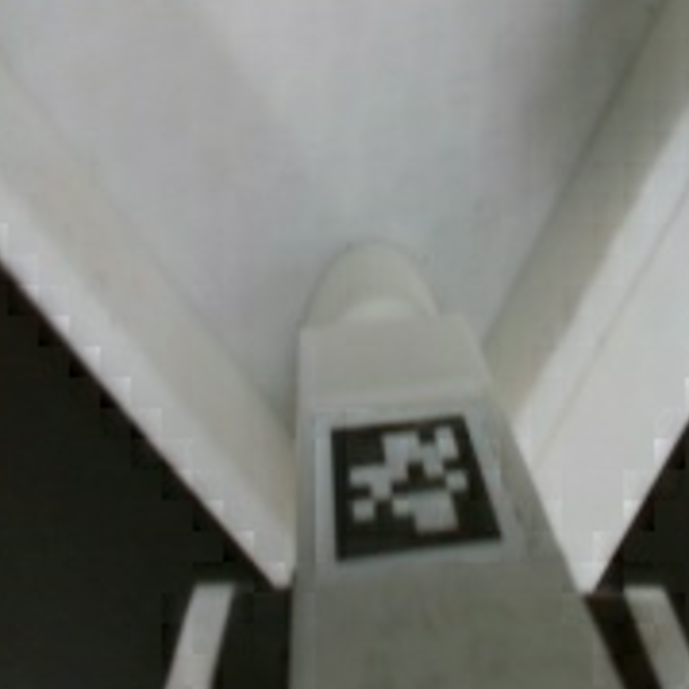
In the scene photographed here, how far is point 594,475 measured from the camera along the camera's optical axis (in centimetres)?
11.8

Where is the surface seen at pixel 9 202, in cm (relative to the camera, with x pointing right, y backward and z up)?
(-5.7, -10.7, 1.4)

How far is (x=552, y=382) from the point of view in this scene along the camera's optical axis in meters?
0.115

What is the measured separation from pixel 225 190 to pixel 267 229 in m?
0.010

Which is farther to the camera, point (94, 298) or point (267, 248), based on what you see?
point (267, 248)

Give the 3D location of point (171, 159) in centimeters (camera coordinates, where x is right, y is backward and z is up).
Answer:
(-3.7, -13.1, 2.2)

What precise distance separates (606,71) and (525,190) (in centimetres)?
2.3

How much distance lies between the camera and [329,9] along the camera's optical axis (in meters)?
0.127

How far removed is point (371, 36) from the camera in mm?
128

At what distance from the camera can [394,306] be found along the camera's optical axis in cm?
12.1

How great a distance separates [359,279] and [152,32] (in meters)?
0.051

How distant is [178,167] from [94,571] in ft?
0.197

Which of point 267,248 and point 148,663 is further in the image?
point 148,663

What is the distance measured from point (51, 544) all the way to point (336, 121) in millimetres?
87

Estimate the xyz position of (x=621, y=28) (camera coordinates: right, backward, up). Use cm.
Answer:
(6.1, -12.9, 3.9)

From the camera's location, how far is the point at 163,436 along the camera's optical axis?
11.3 centimetres

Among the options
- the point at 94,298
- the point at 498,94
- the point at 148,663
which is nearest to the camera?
the point at 94,298

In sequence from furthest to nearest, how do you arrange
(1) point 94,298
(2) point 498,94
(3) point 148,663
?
1. (3) point 148,663
2. (2) point 498,94
3. (1) point 94,298

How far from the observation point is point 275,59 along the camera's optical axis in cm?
12.8

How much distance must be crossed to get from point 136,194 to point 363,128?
0.049 m

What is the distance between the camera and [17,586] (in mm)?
150

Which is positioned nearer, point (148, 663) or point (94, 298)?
point (94, 298)

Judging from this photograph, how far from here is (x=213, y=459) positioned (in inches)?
4.52
